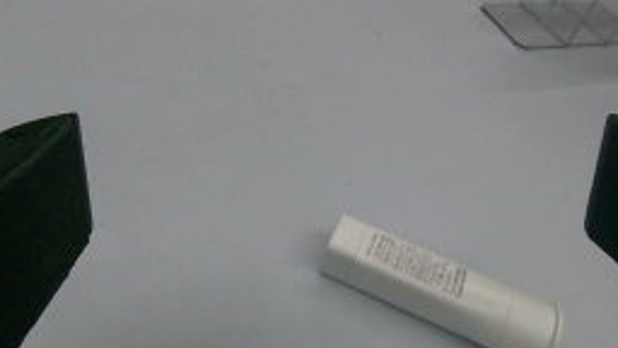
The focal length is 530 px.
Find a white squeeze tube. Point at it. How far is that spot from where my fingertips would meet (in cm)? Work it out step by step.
Where the fingertips would meet: pixel (349, 163), depth ~ 11.4 cm
White squeeze tube: pixel (399, 271), depth ~ 20.2 cm
Forward = object depth - fingertip depth = 20.2 - 11.4 = 8.8 cm
Right of the fingertips ~ 2.7 cm
Down from the fingertips ~ 4.8 cm
Distance = sqrt(forward**2 + right**2 + down**2) = sqrt(8.8**2 + 2.7**2 + 4.8**2) = 10.4 cm
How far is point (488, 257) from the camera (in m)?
0.240
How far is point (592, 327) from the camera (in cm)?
22.2
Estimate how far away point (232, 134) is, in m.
0.268
